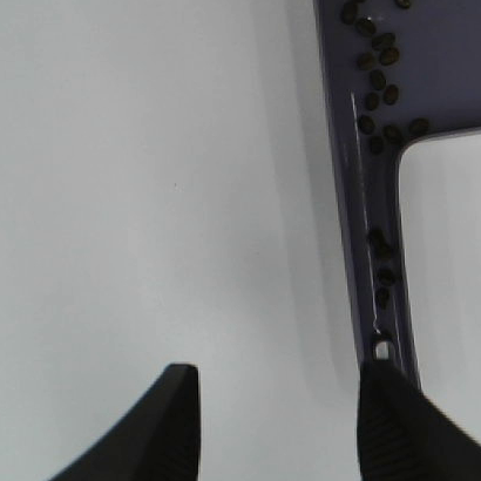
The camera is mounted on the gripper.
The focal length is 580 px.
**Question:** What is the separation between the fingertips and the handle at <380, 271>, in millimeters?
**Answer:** 206 mm

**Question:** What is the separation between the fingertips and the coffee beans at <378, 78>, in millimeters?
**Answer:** 233 mm

